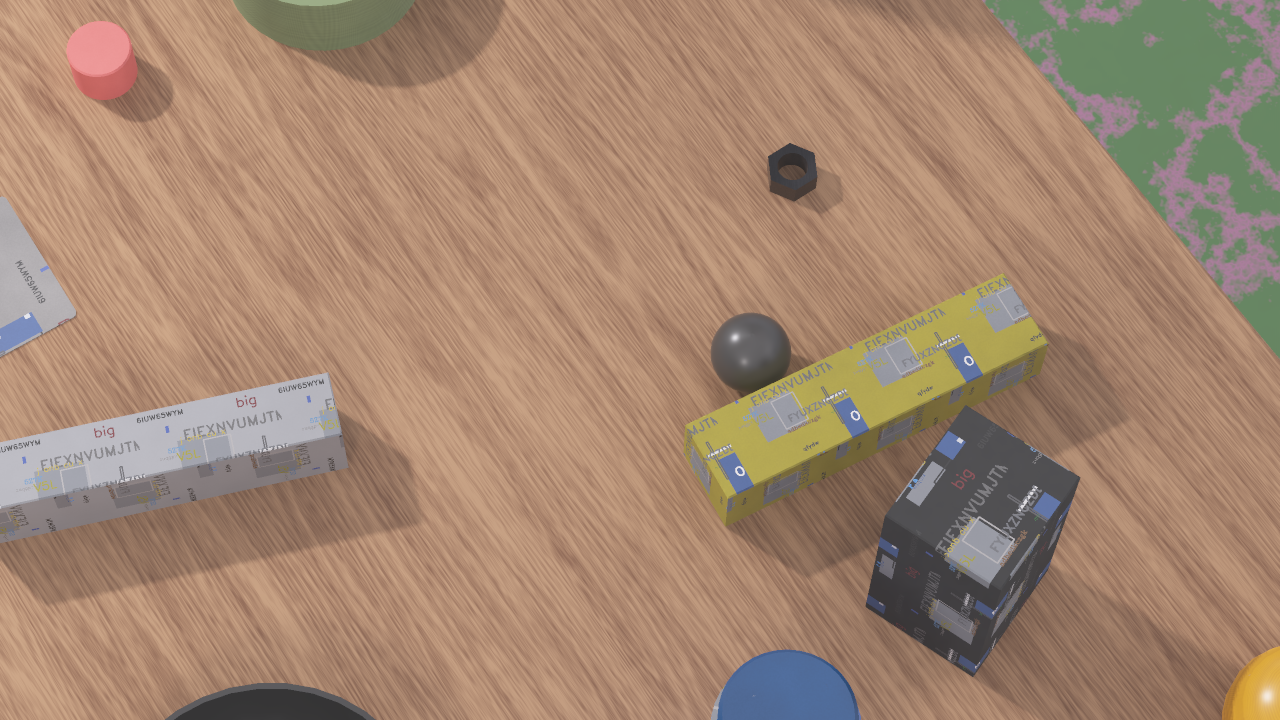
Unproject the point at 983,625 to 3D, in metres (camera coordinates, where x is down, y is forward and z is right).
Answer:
(0.131, 1.565, 0.169)

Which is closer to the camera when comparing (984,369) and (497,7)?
(984,369)

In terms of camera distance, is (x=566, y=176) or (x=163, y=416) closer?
(x=163, y=416)

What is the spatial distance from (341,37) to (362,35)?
0.50 inches

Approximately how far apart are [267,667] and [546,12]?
0.414 m

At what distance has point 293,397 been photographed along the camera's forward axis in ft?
5.390

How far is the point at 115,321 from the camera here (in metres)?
1.710

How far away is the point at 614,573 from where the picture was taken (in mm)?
1652

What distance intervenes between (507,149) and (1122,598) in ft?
1.368

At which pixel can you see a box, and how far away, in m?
[969, 540], 1.526 m

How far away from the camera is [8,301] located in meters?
1.713

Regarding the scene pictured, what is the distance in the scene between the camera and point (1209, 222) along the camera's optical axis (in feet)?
8.395

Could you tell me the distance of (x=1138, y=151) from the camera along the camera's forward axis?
8.483ft

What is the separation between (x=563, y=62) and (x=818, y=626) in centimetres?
36.1

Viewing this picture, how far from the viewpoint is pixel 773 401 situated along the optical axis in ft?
5.416

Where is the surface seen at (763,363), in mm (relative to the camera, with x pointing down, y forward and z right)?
(2, 1663, 65)

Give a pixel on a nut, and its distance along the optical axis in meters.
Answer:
(792, 158), 1.748 meters

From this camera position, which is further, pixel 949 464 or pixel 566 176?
pixel 566 176

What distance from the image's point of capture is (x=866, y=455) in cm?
167.6
